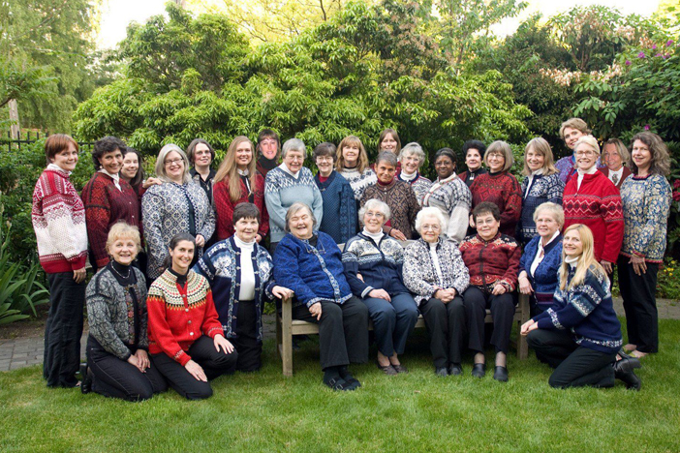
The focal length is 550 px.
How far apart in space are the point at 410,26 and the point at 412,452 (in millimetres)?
6692

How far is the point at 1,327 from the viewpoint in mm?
5801

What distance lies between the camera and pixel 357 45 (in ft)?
26.7

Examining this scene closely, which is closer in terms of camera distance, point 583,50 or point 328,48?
point 328,48

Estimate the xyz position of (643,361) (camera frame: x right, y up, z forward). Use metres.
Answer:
(2.62, -1.16, 4.72)

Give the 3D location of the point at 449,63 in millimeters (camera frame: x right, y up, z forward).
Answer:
(1824, 2708, 9100)

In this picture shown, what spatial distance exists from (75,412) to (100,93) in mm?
5699

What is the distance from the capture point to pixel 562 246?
430cm

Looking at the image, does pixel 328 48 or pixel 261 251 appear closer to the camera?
pixel 261 251

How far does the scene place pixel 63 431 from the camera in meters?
3.43

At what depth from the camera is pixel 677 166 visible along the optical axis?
7.65 m

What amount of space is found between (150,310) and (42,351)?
1.92 meters

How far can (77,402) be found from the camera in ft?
12.7

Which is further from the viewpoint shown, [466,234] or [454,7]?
[454,7]

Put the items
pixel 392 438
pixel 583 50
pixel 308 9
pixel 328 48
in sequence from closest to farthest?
pixel 392 438 → pixel 328 48 → pixel 583 50 → pixel 308 9

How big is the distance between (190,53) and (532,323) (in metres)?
5.94

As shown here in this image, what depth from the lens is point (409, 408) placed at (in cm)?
371

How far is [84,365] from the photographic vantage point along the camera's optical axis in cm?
411

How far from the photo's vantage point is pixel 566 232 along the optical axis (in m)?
4.16

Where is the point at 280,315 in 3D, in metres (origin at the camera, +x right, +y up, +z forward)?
(-0.52, -0.77, 4.79)

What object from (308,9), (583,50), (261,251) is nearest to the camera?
(261,251)

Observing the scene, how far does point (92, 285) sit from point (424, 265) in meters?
2.61

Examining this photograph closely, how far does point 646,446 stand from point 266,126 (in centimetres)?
556
